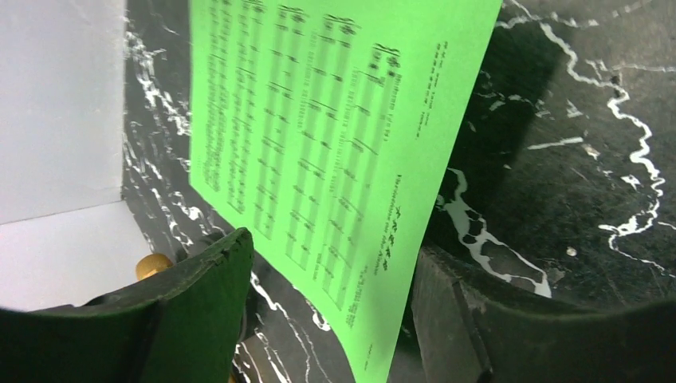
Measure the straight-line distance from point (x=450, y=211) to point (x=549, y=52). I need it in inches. 2.9 in
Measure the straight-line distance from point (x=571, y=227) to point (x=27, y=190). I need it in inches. 25.8 in
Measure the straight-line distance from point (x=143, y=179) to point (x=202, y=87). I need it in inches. 9.4 in
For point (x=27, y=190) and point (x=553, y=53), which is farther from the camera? Point (x=27, y=190)
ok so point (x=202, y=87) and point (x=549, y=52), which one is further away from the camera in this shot Point (x=202, y=87)
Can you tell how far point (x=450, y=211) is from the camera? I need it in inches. 6.3 in
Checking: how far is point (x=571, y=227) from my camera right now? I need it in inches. 4.9 in
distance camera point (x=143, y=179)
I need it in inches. 18.9 in
